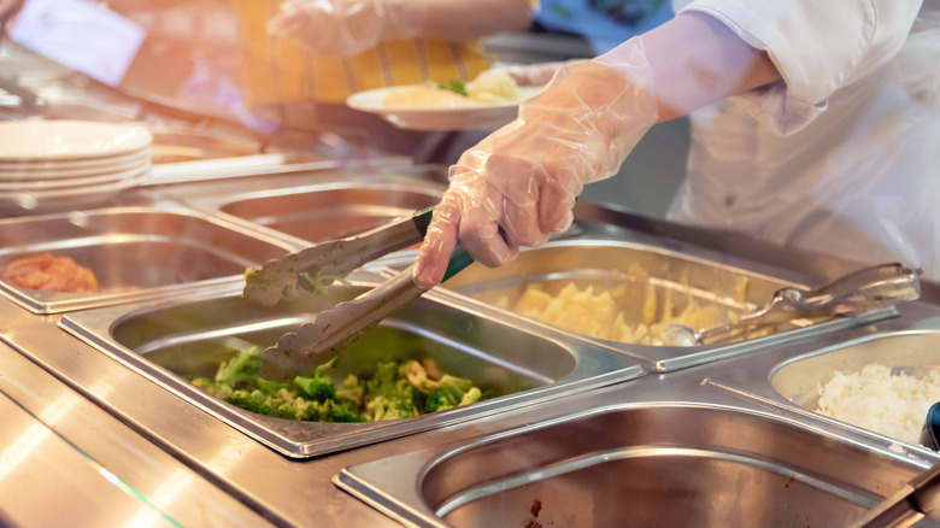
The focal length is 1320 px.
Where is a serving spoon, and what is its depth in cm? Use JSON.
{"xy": [808, 304], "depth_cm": 100.8}
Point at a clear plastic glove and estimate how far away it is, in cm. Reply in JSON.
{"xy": [542, 160], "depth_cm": 87.3}
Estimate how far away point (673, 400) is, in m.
0.824
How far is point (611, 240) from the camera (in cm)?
120.5
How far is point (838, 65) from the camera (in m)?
0.913
